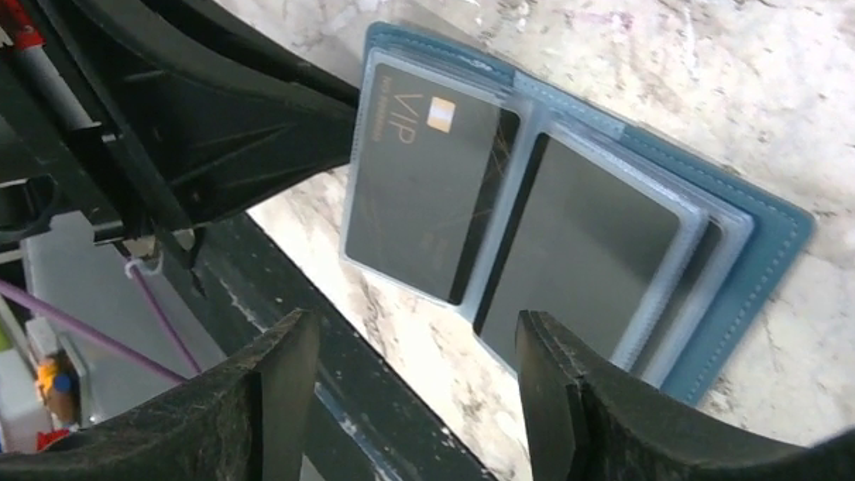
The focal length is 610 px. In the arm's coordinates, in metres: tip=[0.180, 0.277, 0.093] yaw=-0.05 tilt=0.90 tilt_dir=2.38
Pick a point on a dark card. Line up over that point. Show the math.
Dark card: pixel (589, 237)
Going straight down, the gripper lands at: (566, 251)
Offset right in the picture ≈ 0.009 m
Offset up in the picture ≈ 0.006 m
Picture right, in the arm's axes = (cos(yaw), sin(yaw)) = (cos(-0.05), sin(-0.05)) = (0.999, -0.050)
Picture up, in the arm's axes = (-sin(yaw), cos(yaw)) = (0.050, 0.999)
Move = offset right · picture right + offset up · picture up = 0.009 · (0.999, -0.050) + 0.006 · (0.050, 0.999) = (0.009, 0.006) m
New position = tip + move = (0.180, 0.277) + (0.009, 0.006) = (0.189, 0.283) m
Distance to move = √(0.009² + 0.006²) = 0.011 m
Already lined up (within 0.02 m)? 0.011 < 0.02, so yes
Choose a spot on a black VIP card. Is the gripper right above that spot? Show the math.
Black VIP card: pixel (439, 136)
Going straight down, the gripper lands at: (566, 251)
Offset right in the picture ≈ -0.054 m
Offset up in the picture ≈ 0.030 m
Picture right, in the arm's axes = (cos(yaw), sin(yaw)) = (cos(-0.05), sin(-0.05)) = (0.999, -0.050)
Picture up, in the arm's axes = (-sin(yaw), cos(yaw)) = (0.050, 0.999)
Move = offset right · picture right + offset up · picture up = -0.054 · (0.999, -0.050) + 0.030 · (0.050, 0.999) = (-0.052, 0.033) m
New position = tip + move = (0.180, 0.277) + (-0.052, 0.033) = (0.128, 0.310) m
Distance to move = √((-0.052)² + 0.033²) = 0.062 m
Lined up (within 0.02 m)? 0.062 ≥ 0.02, so no
